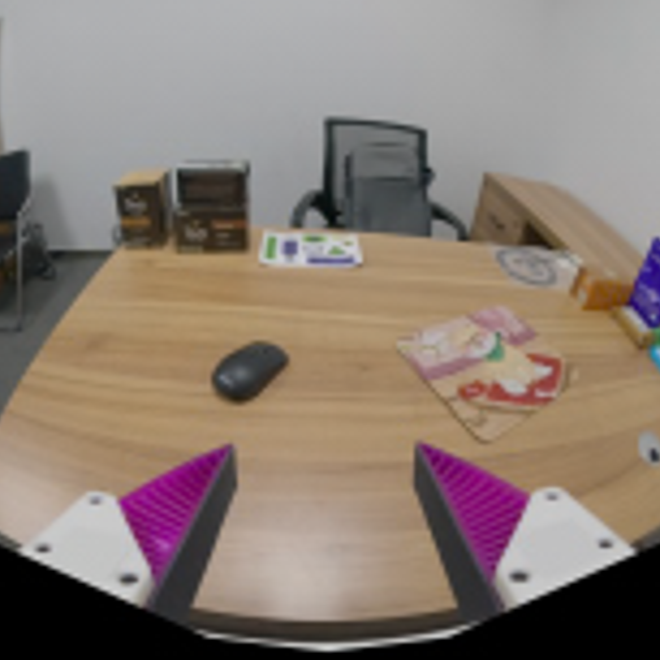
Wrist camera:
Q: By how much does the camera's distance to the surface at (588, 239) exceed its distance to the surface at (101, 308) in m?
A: 0.45
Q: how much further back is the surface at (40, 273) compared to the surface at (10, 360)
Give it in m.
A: 0.50
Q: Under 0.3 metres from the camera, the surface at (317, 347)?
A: no
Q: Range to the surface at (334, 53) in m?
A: 1.40
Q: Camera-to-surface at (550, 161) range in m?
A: 1.58
